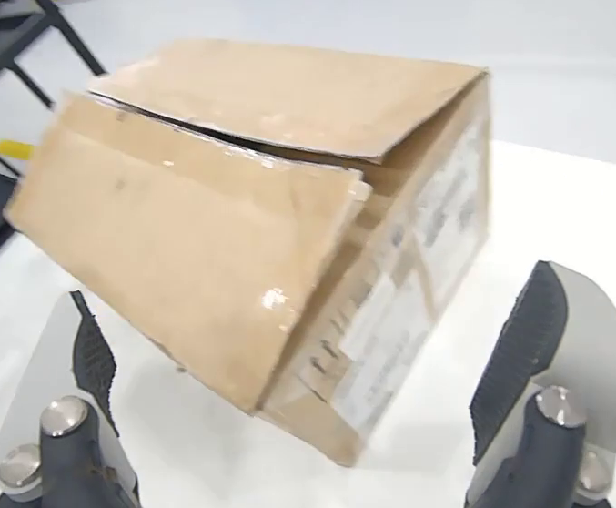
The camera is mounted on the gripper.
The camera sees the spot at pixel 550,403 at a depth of 3 inches.
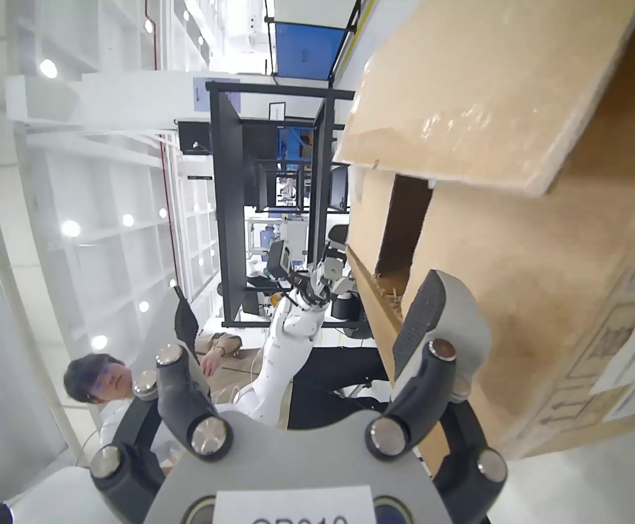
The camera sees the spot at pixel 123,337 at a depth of 170 inches.
